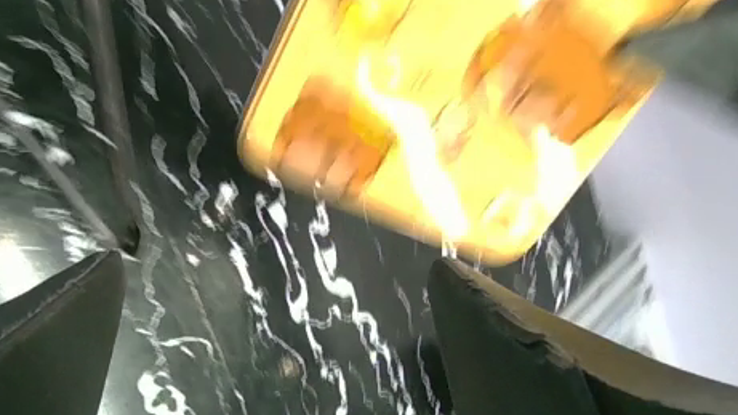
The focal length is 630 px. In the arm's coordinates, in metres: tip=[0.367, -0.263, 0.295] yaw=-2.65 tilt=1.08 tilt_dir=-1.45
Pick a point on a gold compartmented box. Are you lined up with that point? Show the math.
Gold compartmented box: at (444, 88)
Spot straight below the gripper: (17, 256)
Error right in the picture ≈ 0.156 m
Error up in the picture ≈ 0.088 m
Picture right, in the arm's axes = (cos(yaw), sin(yaw)) = (cos(-2.65), sin(-2.65)) = (-0.882, -0.472)
Picture up, in the arm's axes = (-sin(yaw), cos(yaw)) = (0.472, -0.882)
Move = error right × picture right + error up × picture up = 0.156 × (-0.882, -0.472) + 0.088 × (0.472, -0.882) = (-0.096, -0.151) m
Target = tip + move = (0.367, -0.263) + (-0.096, -0.151) = (0.271, -0.414) m
Distance to move = √((-0.096)² + (-0.151)²) = 0.179 m
Lined up (within 0.02 m)? 0.179 ≥ 0.02, so no
